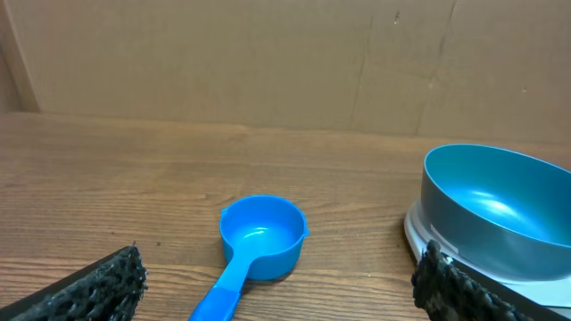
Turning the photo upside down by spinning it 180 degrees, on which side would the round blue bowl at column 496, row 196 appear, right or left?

Left

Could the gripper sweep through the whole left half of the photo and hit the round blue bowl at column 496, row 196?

No

